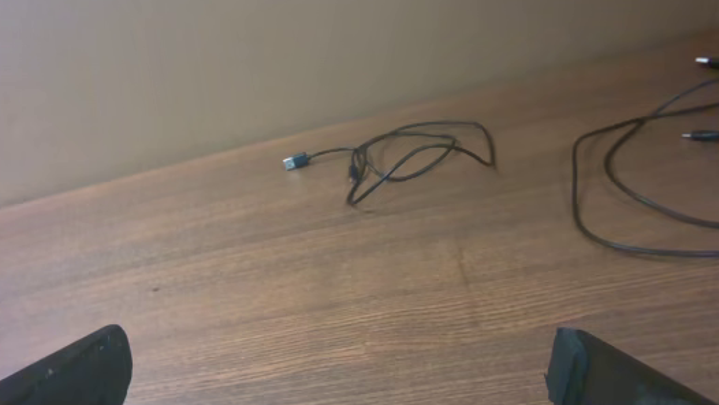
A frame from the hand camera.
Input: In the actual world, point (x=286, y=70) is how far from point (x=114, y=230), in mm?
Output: Somewhere around 288 mm.
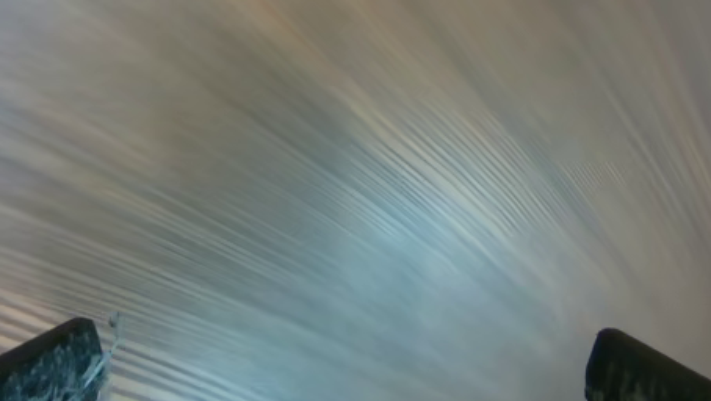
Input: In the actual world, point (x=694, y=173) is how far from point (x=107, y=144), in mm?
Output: Somewhere around 352 mm.
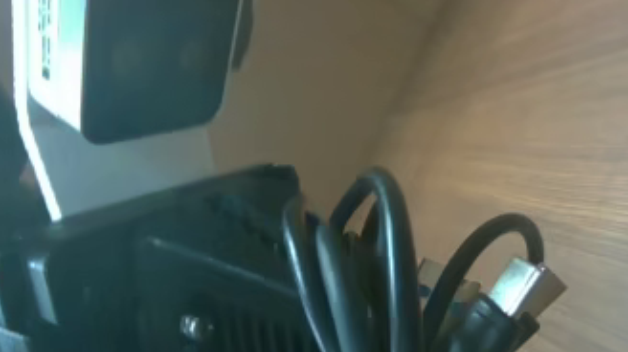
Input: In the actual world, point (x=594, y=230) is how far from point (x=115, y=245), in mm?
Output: Somewhere around 342 mm.
